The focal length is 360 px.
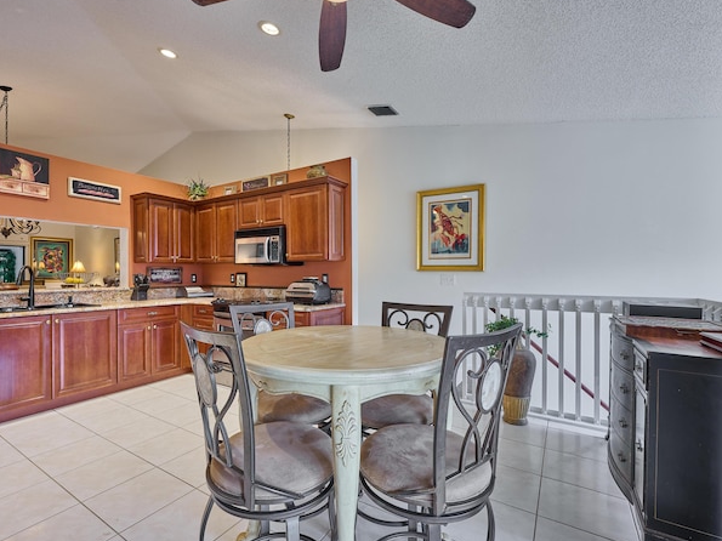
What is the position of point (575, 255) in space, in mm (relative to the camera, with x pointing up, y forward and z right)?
(146, 3429, 2087)

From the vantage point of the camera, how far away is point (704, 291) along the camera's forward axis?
9.90 feet

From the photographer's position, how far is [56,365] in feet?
10.7

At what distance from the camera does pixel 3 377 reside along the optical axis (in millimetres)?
2960

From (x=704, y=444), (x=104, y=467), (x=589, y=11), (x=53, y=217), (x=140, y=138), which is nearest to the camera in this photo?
(x=704, y=444)

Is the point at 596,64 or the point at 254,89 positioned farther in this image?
the point at 254,89

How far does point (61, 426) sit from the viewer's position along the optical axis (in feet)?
9.48

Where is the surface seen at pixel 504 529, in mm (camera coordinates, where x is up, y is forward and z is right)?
(-1229, 1671, 679)

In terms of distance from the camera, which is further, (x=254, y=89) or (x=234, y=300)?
(x=234, y=300)

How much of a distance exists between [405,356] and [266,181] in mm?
3907

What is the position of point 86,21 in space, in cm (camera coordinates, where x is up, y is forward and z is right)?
(200, 292, -220)

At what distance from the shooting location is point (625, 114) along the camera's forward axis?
308 centimetres

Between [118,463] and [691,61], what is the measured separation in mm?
4392

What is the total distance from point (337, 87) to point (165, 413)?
324 cm

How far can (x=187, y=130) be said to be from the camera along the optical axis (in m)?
5.52

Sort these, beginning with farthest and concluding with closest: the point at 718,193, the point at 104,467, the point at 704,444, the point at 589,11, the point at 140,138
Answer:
1. the point at 140,138
2. the point at 718,193
3. the point at 104,467
4. the point at 589,11
5. the point at 704,444

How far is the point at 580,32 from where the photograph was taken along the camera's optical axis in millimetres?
2029

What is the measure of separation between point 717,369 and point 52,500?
3.15 meters

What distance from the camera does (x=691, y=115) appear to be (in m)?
2.98

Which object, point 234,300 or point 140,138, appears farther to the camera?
point 140,138

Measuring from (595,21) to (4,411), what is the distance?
500 centimetres

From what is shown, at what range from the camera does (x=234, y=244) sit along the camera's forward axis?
15.1ft

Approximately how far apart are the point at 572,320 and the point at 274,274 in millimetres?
3451
